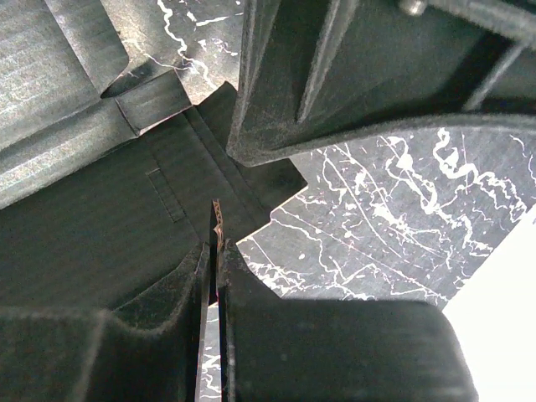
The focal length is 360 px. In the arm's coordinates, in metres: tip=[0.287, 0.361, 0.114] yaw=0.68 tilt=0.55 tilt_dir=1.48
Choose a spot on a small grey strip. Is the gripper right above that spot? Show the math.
Small grey strip: pixel (157, 177)
Where the gripper would land: (195, 221)
Gap right in the image ≈ -0.011 m
Gap up in the image ≈ 0.012 m
Image right, in the arm's axes = (cos(yaw), sin(yaw)) = (cos(0.68), sin(0.68)) = (0.778, 0.629)
Image up, in the arm's axes = (-sin(yaw), cos(yaw)) = (-0.629, 0.778)
Move = gap right × image right + gap up × image up = -0.011 × (0.778, 0.629) + 0.012 × (-0.629, 0.778) = (-0.016, 0.002) m
Target = tip + move = (0.287, 0.361) + (-0.016, 0.002) = (0.271, 0.363) m
Distance to move = √((-0.016)² + 0.002²) = 0.016 m
Lined up (within 0.02 m)? 0.016 < 0.02, so yes
